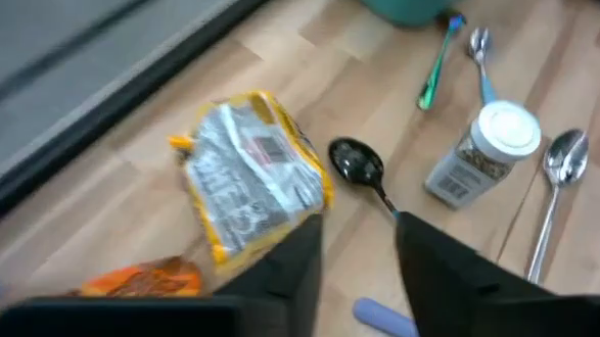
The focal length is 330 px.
Panning a tight window horizontally from the orange packet at (138, 279) toward the yellow-and-silver food packet at (257, 171): is that a pan to the right or left?

right

A tight bounding box around the yellow-and-silver food packet at (257, 171) must grow to also include the orange packet at (138, 279). Which side edge has to be pushed outward, the left or right one?

left

